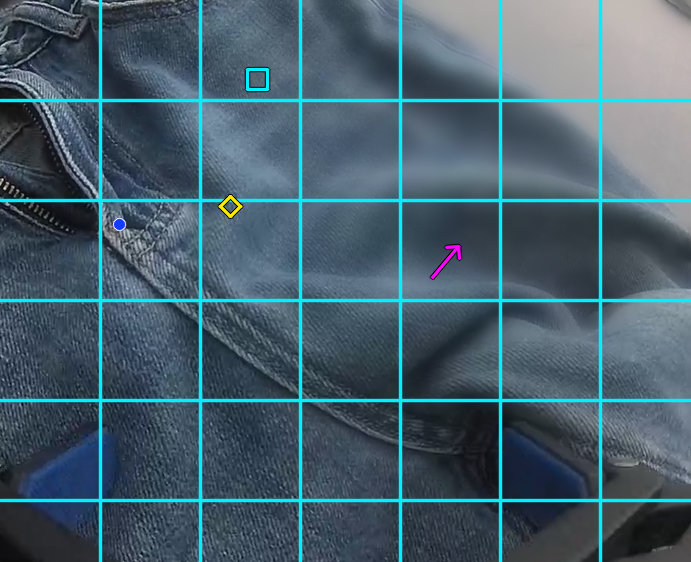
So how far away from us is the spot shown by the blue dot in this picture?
About 17.7 centimeters
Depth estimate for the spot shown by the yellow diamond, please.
About 19.0 centimeters
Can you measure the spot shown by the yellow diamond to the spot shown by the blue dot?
About 3.7 centimeters
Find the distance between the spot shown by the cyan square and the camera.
About 22.3 centimeters
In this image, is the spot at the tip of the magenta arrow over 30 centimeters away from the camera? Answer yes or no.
No
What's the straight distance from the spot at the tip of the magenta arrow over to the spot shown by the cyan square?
About 10.4 centimeters
